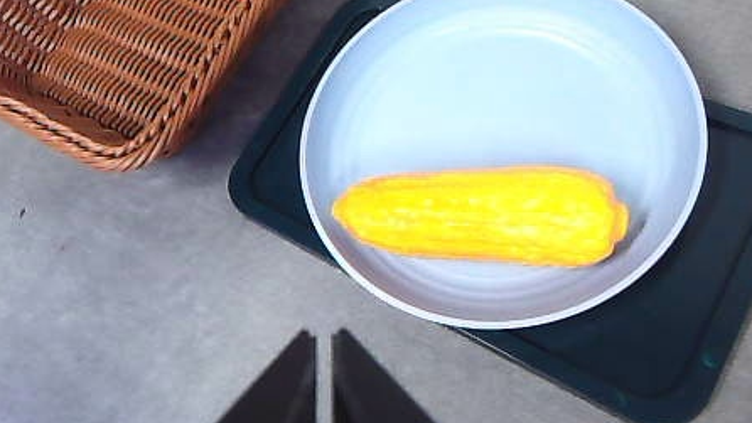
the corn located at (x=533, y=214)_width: 4.2 cm.
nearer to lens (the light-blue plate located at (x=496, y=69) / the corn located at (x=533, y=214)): The corn.
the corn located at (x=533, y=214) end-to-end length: 13.7 cm.
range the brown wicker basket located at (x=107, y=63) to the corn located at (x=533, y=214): 30.1 cm.
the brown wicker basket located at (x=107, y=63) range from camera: 50.4 cm.
